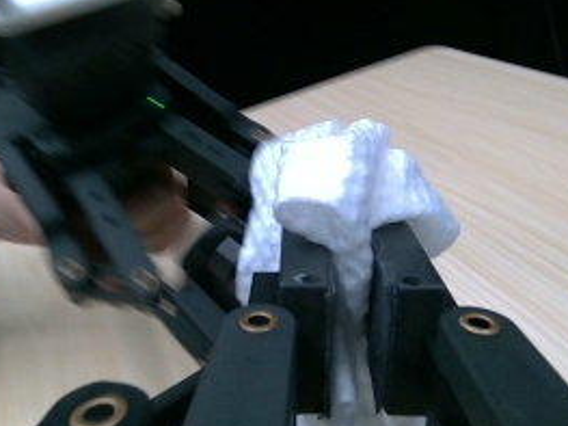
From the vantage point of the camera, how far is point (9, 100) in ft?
0.538

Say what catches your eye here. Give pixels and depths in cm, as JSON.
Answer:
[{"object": "wadded white wipe", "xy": [344, 189], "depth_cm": 8.8}]

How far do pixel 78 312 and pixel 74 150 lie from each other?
0.626 ft

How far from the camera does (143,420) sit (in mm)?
55

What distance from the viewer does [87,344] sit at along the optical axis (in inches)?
11.38

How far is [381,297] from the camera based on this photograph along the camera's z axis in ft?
0.260

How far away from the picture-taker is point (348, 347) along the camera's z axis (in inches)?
3.48

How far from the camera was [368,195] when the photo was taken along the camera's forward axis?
0.092 meters

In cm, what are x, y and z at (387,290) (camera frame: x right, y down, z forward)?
(1.7, 1.2, 7.5)

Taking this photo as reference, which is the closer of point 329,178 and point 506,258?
point 329,178

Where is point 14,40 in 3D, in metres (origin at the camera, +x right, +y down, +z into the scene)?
(-0.072, -0.046, 0.126)

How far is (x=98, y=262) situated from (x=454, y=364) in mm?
121

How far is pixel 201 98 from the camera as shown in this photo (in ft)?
0.595

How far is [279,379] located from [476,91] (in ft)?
1.648

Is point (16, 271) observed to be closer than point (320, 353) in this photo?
No

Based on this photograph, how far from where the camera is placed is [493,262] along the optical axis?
28.8cm

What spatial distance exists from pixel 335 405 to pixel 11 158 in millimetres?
132

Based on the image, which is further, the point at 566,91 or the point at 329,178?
the point at 566,91
